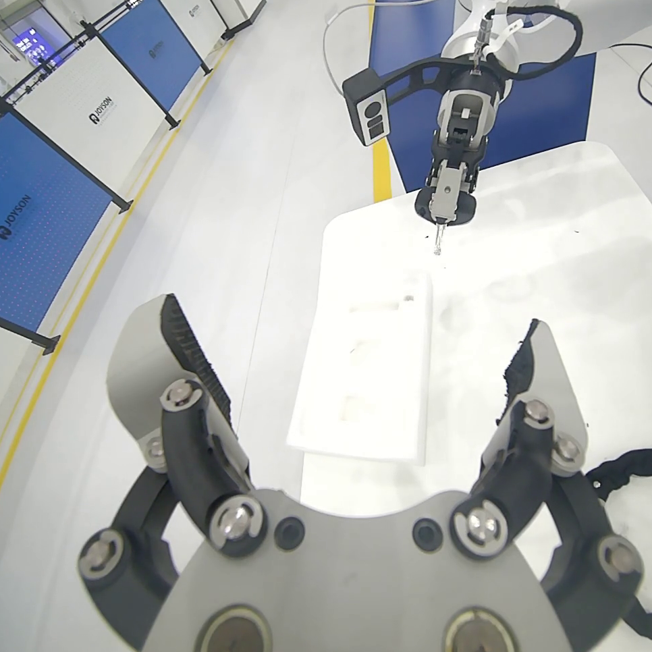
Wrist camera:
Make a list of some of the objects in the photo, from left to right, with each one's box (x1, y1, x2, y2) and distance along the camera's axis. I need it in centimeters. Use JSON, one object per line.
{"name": "display screen", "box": [13, 28, 62, 65], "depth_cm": 281.4}
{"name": "white partition panel", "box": [16, 40, 164, 193], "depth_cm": 288.8}
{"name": "white foam tray", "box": [287, 271, 432, 465], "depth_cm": 48.1}

